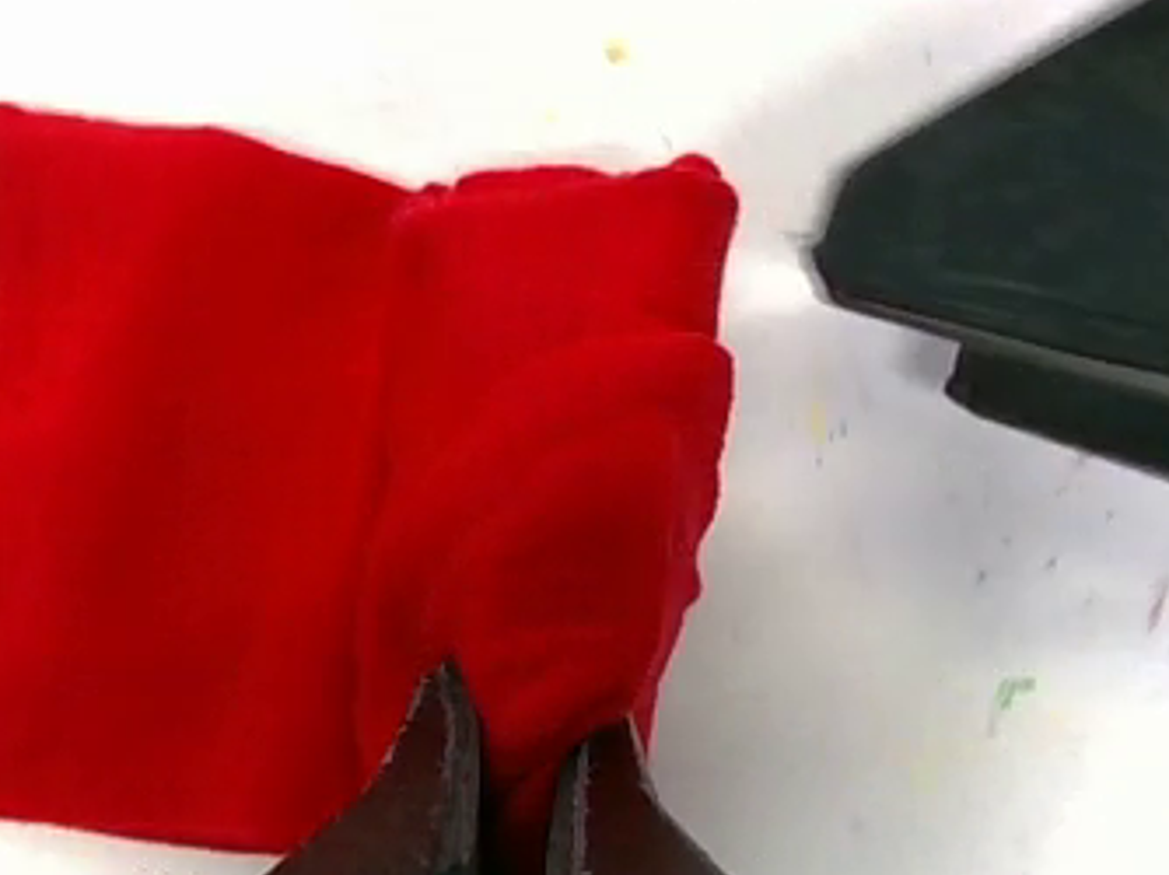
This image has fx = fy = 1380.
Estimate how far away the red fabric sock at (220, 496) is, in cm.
15.8
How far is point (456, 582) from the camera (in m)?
0.137
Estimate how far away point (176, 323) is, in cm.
15.3
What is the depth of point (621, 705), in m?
0.131
